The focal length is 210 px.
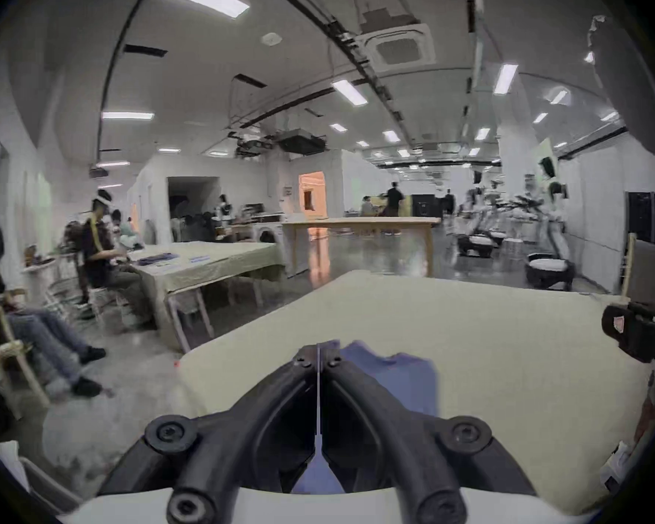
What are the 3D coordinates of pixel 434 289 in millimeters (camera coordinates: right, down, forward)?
(526, 138, 952)

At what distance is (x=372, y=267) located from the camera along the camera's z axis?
10.307 feet

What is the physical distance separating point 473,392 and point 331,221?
6.931ft

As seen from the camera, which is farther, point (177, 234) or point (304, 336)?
point (177, 234)

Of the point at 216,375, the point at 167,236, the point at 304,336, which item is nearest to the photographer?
the point at 216,375

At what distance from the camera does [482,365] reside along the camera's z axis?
412 millimetres

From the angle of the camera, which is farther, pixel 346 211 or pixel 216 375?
pixel 346 211

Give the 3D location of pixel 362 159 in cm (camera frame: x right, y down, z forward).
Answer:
(132.8, -374.7, 706.4)

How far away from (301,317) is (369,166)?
758.5 cm

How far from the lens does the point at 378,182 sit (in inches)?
290.62

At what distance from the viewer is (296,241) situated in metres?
2.676

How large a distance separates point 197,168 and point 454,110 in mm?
8736

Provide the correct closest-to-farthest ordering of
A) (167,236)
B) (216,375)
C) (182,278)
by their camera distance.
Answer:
(216,375), (182,278), (167,236)

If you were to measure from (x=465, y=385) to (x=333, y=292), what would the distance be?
2.484ft

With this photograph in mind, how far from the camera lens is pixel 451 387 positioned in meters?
0.376

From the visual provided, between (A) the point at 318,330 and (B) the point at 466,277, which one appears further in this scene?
(B) the point at 466,277

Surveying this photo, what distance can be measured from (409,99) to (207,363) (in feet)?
25.497

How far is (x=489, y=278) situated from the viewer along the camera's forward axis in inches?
86.79

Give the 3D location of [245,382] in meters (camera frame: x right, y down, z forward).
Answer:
(-0.211, 0.318, 0.467)

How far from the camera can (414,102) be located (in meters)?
5.238

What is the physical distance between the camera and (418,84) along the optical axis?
171.90 inches

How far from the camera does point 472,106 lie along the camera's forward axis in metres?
4.489

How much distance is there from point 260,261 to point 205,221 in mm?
5277
